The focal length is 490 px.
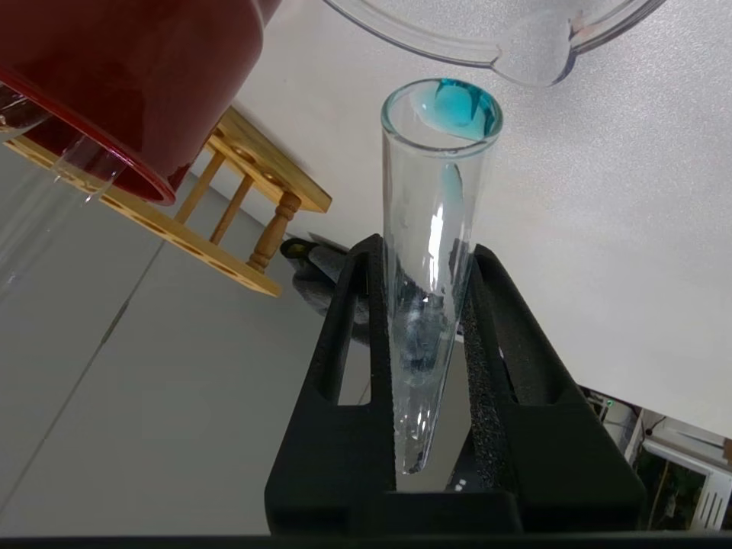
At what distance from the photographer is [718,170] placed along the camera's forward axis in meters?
0.159

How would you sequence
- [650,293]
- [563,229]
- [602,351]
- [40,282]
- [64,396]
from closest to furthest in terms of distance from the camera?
[563,229]
[650,293]
[602,351]
[40,282]
[64,396]

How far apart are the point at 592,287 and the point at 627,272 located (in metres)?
0.042

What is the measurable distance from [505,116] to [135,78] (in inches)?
5.10

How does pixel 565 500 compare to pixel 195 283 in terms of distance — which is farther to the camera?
pixel 195 283

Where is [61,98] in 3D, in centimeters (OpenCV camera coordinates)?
(-7.3, -4.2, 11.9)

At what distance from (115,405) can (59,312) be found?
12.2 centimetres

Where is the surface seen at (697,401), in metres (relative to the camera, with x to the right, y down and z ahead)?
(0.292, 0.112, 0.421)

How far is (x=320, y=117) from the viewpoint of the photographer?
0.867ft

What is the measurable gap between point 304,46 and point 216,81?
0.070 meters

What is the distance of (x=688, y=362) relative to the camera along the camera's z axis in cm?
34.2

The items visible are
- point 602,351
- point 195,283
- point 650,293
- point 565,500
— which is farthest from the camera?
point 195,283

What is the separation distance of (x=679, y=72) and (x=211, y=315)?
1.783 ft

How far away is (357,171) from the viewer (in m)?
0.306

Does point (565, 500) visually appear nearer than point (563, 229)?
Yes

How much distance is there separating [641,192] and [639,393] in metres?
0.379

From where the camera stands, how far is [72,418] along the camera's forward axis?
50.0 centimetres

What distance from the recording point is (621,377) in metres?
0.469

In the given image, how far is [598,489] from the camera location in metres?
0.063

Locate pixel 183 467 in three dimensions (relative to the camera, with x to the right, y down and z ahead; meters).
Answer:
(-0.220, 0.233, 0.601)

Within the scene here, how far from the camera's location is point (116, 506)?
55.0 centimetres

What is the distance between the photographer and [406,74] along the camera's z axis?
0.636ft

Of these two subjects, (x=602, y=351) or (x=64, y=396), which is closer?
(x=602, y=351)
